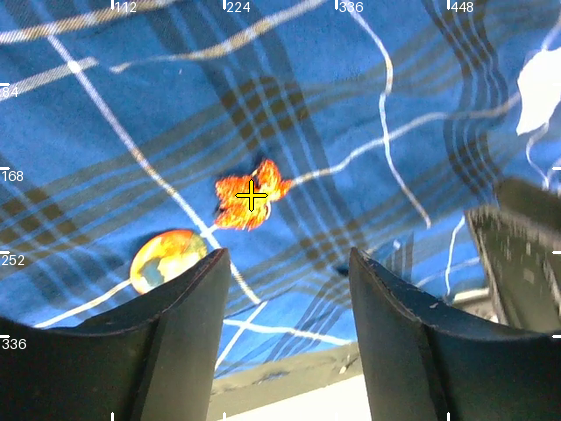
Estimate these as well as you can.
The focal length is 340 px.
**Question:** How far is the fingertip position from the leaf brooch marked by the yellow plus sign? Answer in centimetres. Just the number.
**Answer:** 5.0

